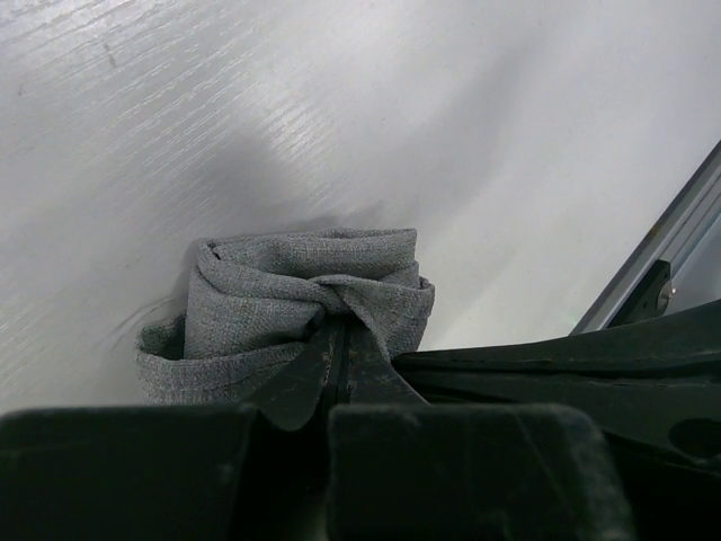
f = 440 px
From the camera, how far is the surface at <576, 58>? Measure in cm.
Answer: 22.5 centimeters.
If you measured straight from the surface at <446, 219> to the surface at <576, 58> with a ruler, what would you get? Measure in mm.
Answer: 116 millimeters.
